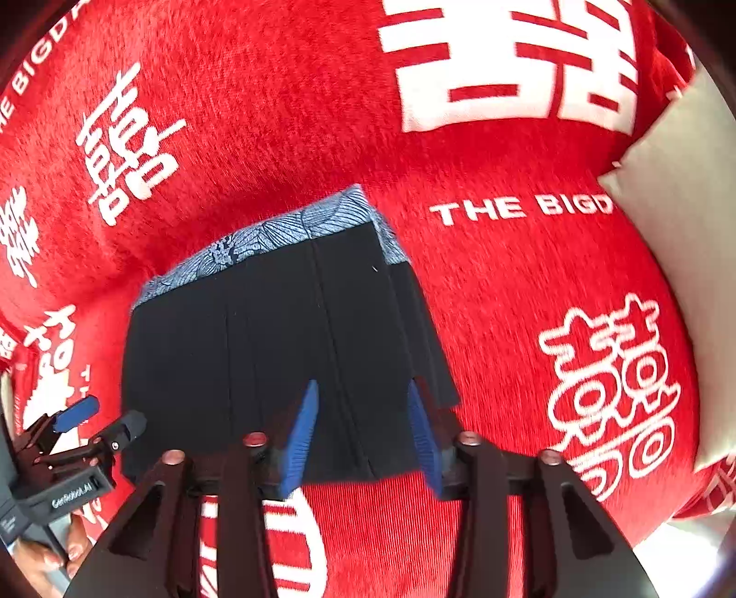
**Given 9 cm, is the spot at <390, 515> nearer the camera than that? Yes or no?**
No.

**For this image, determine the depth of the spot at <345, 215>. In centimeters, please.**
Roughly 18.1 cm.

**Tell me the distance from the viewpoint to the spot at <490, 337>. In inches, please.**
Roughly 7.8 in.

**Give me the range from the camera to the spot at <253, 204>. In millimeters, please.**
Roughly 265 mm.

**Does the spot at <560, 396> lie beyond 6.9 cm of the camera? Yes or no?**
Yes.

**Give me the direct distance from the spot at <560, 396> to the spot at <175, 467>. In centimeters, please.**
Roughly 23.2 cm.

